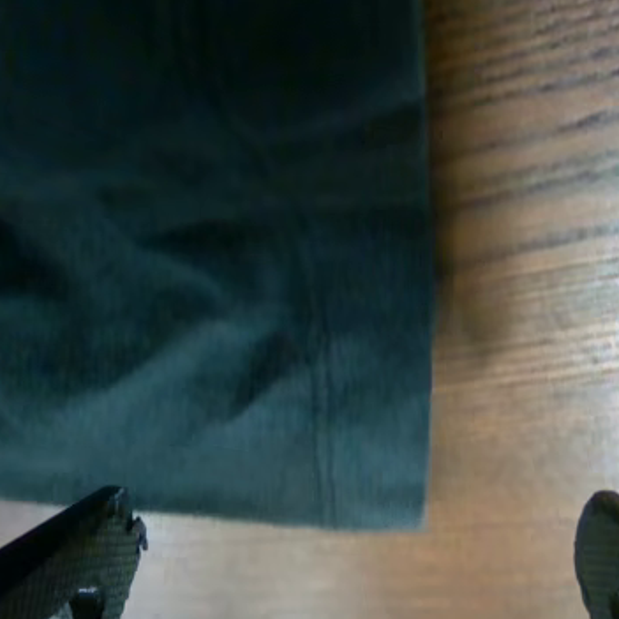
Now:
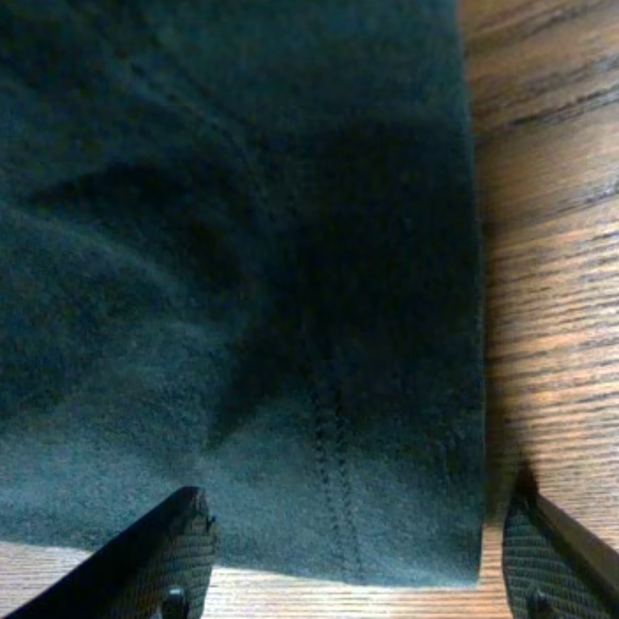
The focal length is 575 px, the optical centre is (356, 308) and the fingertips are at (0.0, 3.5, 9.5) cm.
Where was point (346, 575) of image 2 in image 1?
[323, 523]
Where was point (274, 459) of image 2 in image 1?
[276, 428]
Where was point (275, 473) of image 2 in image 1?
[276, 440]
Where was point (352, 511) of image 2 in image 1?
[333, 470]
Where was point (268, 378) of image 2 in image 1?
[282, 366]
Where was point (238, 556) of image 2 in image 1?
[235, 511]
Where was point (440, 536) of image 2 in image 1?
[396, 488]
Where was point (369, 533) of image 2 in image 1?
[344, 488]
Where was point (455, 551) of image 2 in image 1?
[406, 499]
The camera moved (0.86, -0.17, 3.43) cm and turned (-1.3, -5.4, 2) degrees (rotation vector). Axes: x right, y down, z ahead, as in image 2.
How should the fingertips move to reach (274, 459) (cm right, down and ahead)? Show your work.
Same point in image 1: (276, 428)
Lens distortion: small
Corrected for the turn = (276, 428) rotated by (1.3, 5.4, -2) degrees = (335, 415)
Shift in x = 335 - 274 = 61 px
Pixels from centre = 335 - 356 = -21 px
Depth = (focal length * move right - pixels from centre * move ahead) / shift = (575 * 0.86 - (-21) * 3.43) / 61 = (494.5 - (-72.03)) / 61 = 566.53 / 61 = 9.3 cm
Right of the camera = (x - centre x) * depth / focal length = (274 - 356) * 9.3 / 575 = -1.3 cm
Down from the camera = (y - centre y) * depth / focal length = (459 - 308) * 9.3 / 575 = 2.4 cm
From the fingertips = (right, down, depth) - fingertips = (-1.3, 2.4, 9.3) - (0.0, 3.5, 9.5) = (-1.3, -1.1, -0.2) cm
If I closed now, would that point be between the fingertips? maybe
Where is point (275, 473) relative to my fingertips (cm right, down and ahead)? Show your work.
Same point in image 1: (276, 440)
Lens distortion: small
Corrected for the turn = (276, 440) rotated by (1.3, 5.4, -2) degrees = (335, 427)
Shift in x = 335 - 275 = 60 px
Pixels from centre = 335 - 356 = -21 px
Depth = (focal length * move right - pixels from centre * move ahead) / shift = (575 * 0.86 - (-21) * 3.43) / 60 = (494.5 - (-72.03)) / 60 = 566.53 / 60 = 9.4 cm
Right of the camera = (x - centre x) * depth / focal length = (275 - 356) * 9.4 / 575 = -1.3 cm
Down from the camera = (y - centre y) * depth / focal length = (473 - 308) * 9.4 / 575 = 2.7 cm
From the fingertips = (right, down, depth) - fingertips = (-1.3, 2.7, 9.4) - (0.0, 3.5, 9.5) = (-1.3, -0.8, -0.1) cm
If I closed now, would that point be between the fingertips? yes
